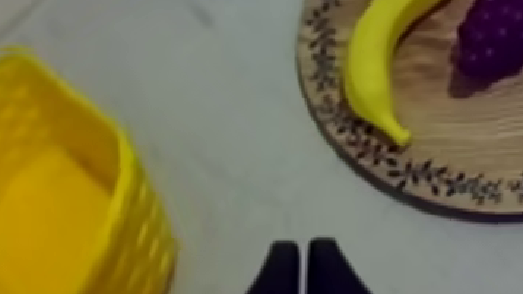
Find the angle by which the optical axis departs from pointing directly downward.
about 32°
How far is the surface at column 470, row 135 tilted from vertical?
about 79°
